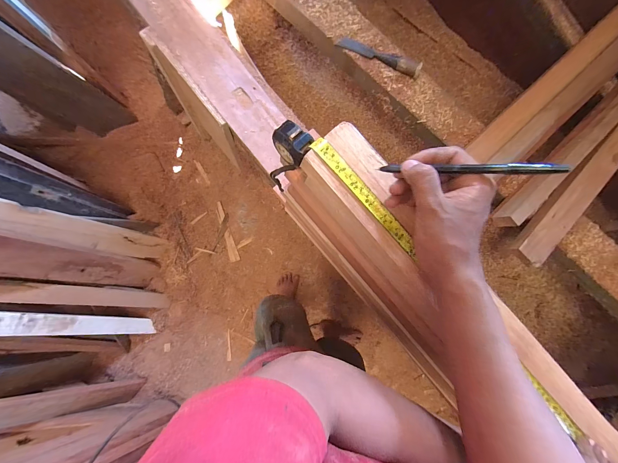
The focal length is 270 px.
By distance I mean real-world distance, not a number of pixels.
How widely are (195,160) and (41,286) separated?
2.404 ft

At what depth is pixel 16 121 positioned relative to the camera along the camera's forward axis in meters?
0.99

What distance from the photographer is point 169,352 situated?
126.1 cm

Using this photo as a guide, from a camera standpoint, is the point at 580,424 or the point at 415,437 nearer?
the point at 415,437

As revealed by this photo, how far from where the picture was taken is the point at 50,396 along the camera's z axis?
879 mm

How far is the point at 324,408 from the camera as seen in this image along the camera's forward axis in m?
0.23

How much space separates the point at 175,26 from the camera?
2.209ft

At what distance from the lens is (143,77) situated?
1206 mm

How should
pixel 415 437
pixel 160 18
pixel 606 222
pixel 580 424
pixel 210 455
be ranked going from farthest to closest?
pixel 606 222
pixel 160 18
pixel 580 424
pixel 415 437
pixel 210 455

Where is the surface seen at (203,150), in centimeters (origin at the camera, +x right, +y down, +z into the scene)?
(-49.6, -37.9, 127.6)

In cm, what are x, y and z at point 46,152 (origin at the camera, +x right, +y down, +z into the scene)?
(-102.9, -31.1, 106.2)

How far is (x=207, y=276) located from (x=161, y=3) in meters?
0.99

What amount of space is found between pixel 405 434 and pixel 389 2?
162.6cm

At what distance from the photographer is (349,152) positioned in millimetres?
309

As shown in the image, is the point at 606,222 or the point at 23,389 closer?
the point at 23,389

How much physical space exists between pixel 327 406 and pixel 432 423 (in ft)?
0.45

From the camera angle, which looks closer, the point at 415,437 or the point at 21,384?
the point at 415,437

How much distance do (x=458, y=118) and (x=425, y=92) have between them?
0.12m

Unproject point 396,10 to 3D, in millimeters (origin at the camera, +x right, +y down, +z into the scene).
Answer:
(406, -1031, 1266)

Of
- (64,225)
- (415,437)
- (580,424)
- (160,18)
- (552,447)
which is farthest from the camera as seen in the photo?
(64,225)

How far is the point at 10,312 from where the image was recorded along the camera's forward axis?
30.67 inches

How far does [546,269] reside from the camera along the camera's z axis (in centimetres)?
100.6

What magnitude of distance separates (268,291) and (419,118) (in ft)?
3.15
